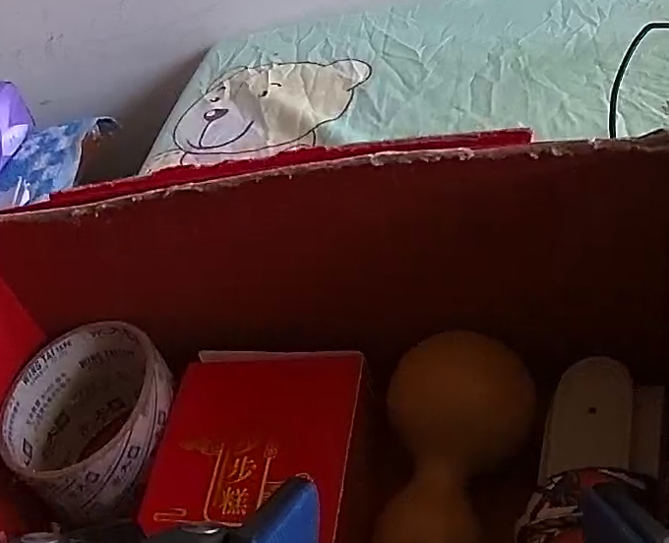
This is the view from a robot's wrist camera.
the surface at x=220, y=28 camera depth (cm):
66.7
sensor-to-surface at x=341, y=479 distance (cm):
24.9
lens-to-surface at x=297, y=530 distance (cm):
11.5
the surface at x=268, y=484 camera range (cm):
25.5
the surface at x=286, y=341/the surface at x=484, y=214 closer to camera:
surface at x=484, y=214
